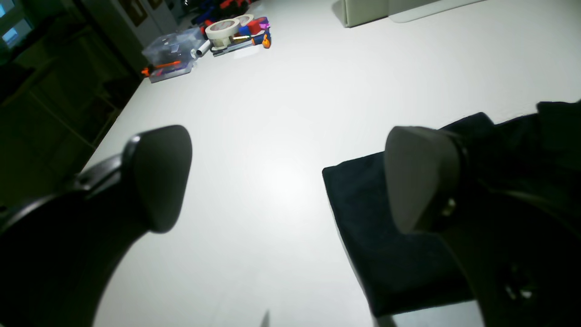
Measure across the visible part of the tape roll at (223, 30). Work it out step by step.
True size ≈ 10.6 cm
Edge pixels: (210, 40), (240, 25)
Size in pixels = √((240 − 210)² + (40 − 25)²) = 34 px
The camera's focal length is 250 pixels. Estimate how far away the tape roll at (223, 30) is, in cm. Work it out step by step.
Distance from the camera = focal length × true size / size in pixels = 250 × 10.6 / 34 = 77.9 cm
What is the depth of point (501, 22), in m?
0.45
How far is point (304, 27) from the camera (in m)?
0.70
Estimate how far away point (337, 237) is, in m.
0.28
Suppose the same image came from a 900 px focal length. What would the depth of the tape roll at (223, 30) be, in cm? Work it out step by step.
Distance from the camera = focal length × true size / size in pixels = 900 × 10.6 / 34 = 280.6 cm
